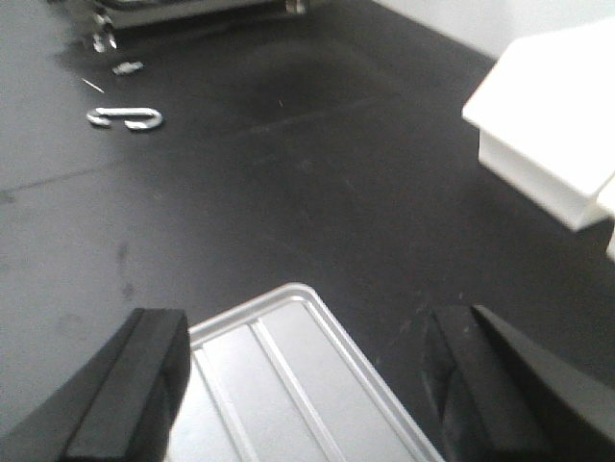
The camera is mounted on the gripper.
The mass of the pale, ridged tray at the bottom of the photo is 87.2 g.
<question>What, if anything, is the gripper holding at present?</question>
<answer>The gripper is not holding anything.</answer>
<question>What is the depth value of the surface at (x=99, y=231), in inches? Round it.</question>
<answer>18</answer>
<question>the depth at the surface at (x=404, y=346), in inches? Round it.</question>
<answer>14</answer>
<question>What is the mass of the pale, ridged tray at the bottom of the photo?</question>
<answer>The mass of the tray is 87.2 g.</answer>
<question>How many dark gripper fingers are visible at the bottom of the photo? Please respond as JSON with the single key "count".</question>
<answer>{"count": 2}</answer>
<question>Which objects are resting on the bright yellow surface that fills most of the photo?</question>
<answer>The surface that fills most of the photo is black, not bright yellow.</answer>
